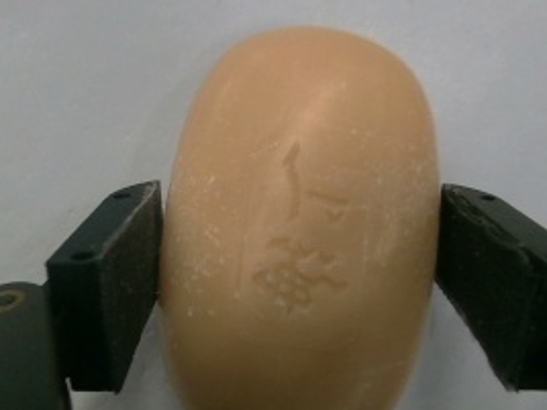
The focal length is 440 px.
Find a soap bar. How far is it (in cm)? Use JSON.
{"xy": [299, 249], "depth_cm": 7.7}
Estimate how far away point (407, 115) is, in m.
0.087
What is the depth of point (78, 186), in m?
0.112
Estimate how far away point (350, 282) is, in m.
0.078
